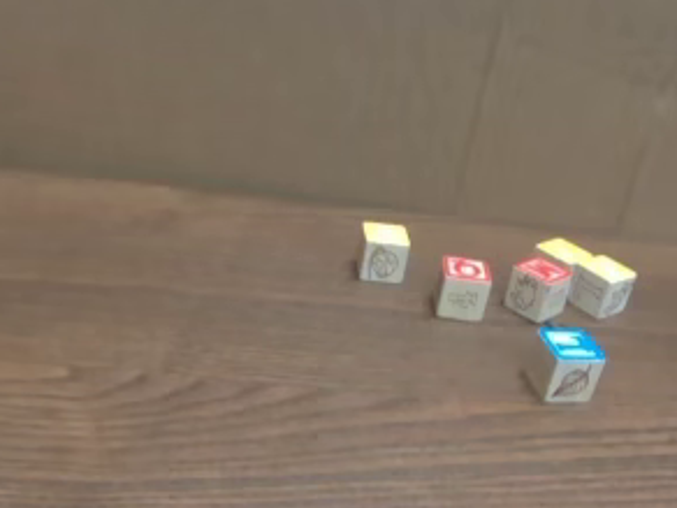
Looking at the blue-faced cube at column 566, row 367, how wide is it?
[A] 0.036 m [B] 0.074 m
[A]
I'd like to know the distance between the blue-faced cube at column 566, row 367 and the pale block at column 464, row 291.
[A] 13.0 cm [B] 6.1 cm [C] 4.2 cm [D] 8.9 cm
[D]
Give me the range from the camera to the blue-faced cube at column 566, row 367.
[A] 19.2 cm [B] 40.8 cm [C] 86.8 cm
[B]
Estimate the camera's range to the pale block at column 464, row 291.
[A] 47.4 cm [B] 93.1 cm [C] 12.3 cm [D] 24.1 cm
[A]
